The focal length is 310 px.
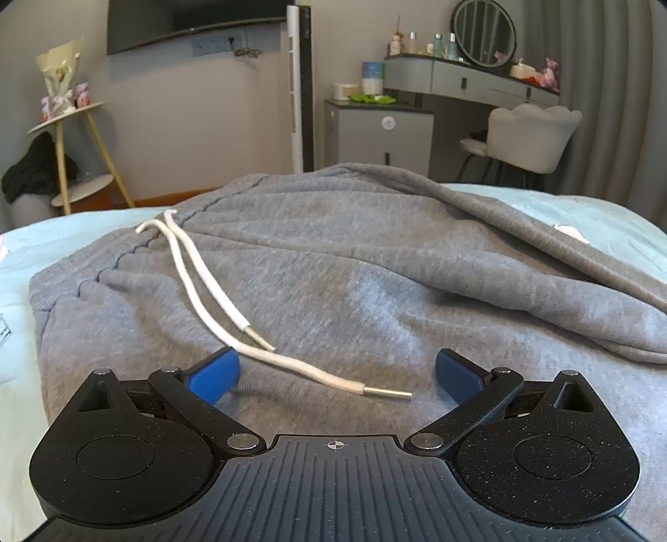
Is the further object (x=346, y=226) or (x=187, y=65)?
(x=187, y=65)

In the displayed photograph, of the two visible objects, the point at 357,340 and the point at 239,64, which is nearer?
the point at 357,340

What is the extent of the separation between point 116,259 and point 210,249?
91mm

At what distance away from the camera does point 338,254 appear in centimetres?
21.5

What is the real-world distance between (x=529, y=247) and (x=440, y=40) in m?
1.506

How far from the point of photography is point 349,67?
1290mm

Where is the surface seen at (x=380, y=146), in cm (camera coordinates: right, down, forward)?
(18.8, -52.7, 119.3)

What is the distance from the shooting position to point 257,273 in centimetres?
19.8

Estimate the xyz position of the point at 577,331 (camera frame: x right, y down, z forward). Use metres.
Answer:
(0.172, 0.038, 0.170)

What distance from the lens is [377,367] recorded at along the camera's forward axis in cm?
15.5

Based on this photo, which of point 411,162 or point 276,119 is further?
point 276,119

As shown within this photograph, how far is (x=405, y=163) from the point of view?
124.5 cm

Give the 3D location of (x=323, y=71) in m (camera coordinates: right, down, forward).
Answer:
(-0.050, -0.992, 1.290)

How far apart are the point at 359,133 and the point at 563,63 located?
122.8 centimetres

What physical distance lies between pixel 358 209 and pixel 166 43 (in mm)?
1657

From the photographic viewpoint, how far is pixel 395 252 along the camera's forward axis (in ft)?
0.700

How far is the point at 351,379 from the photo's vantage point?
14.7 centimetres

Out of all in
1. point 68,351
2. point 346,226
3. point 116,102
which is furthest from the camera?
point 116,102

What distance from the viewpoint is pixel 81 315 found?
0.162 meters

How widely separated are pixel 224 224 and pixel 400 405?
0.661ft

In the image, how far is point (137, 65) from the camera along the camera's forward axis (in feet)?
3.724

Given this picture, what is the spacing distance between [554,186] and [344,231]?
1.625 meters

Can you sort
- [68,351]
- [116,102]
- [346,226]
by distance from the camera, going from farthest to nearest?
[116,102], [346,226], [68,351]
